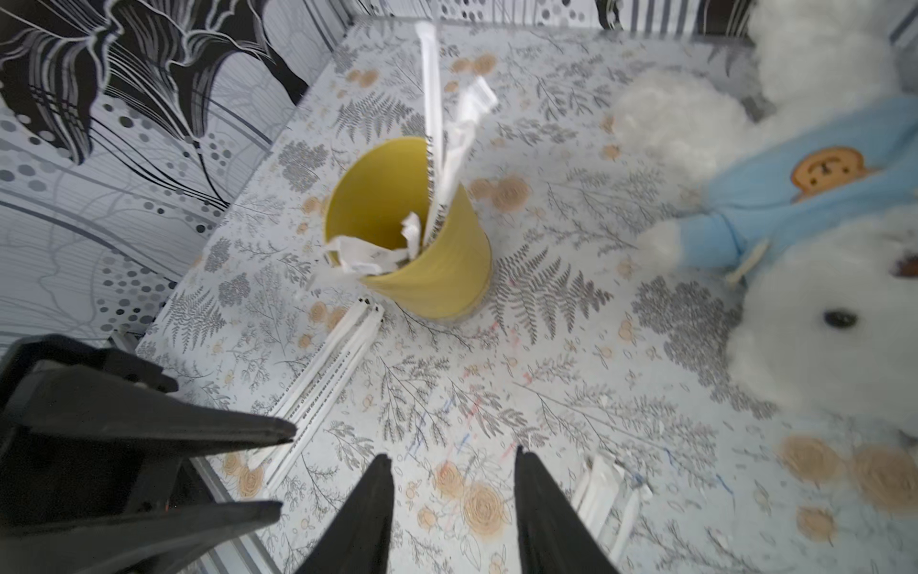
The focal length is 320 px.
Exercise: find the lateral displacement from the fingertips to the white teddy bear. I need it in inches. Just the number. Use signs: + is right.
9.1
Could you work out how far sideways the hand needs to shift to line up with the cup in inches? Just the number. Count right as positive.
-0.6
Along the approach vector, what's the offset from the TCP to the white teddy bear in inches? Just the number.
6.3
